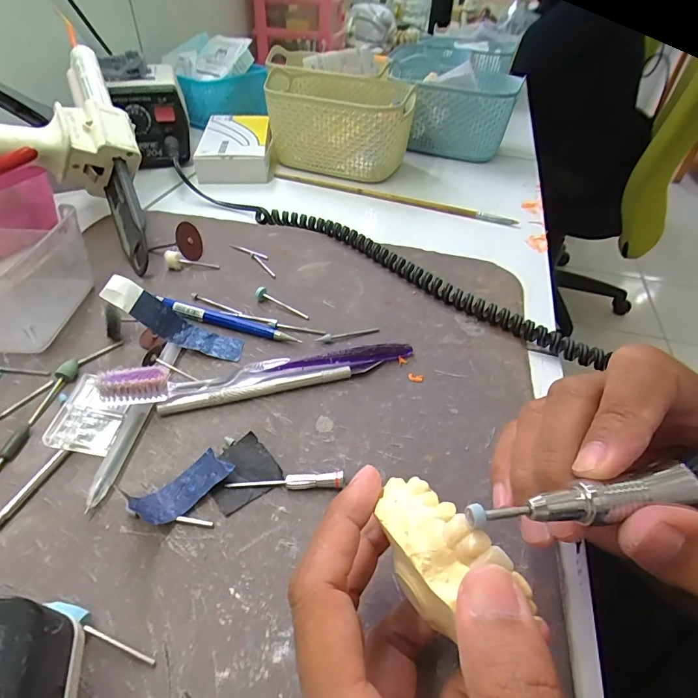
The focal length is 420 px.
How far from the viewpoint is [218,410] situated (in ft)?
0.823

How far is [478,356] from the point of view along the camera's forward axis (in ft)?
0.967

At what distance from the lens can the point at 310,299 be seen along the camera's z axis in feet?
1.093

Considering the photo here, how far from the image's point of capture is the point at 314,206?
1.656 feet

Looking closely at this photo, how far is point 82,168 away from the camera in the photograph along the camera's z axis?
13.94 inches

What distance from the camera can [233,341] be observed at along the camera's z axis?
29.1 cm

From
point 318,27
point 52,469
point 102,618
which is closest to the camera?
point 102,618

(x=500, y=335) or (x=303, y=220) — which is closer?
(x=500, y=335)

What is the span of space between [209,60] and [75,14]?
17.8cm

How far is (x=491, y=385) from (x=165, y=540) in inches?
8.04

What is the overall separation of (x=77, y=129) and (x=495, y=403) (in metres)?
0.388

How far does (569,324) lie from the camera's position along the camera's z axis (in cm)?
158.8

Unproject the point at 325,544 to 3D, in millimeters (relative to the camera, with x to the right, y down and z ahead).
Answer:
(-7, 59, 128)

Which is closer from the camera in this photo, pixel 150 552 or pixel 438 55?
pixel 150 552

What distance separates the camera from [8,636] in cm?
12.2

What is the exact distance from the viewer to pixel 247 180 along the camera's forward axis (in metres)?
0.483

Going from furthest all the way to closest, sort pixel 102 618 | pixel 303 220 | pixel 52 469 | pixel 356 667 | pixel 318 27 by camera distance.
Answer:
pixel 318 27, pixel 303 220, pixel 52 469, pixel 102 618, pixel 356 667

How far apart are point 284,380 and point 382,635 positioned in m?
0.144

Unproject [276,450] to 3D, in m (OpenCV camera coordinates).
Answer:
(-0.040, 0.056, 0.233)

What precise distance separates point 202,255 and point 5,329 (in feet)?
0.512

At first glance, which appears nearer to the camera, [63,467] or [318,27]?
[63,467]

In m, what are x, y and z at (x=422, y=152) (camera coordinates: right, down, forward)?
(0.100, -0.267, 0.575)

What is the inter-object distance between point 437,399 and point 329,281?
14.1 cm
